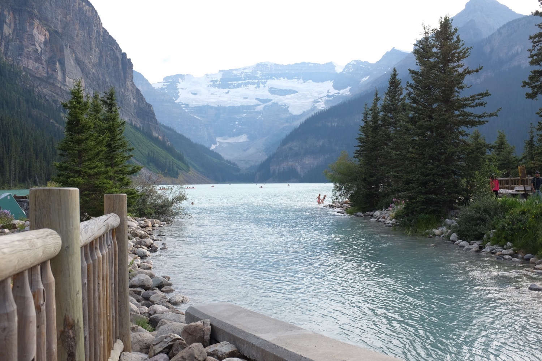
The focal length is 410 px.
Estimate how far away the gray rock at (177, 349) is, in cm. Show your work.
Opposite edges: (168, 354), (185, 341)
Real size ≈ 30.6 cm
Size in pixels = √((185 - 168)² + (354 - 341)²) = 21 px
Distance from the camera = focal length × real size / size in pixels = 410 × 30.6 / 21 = 597.4 cm
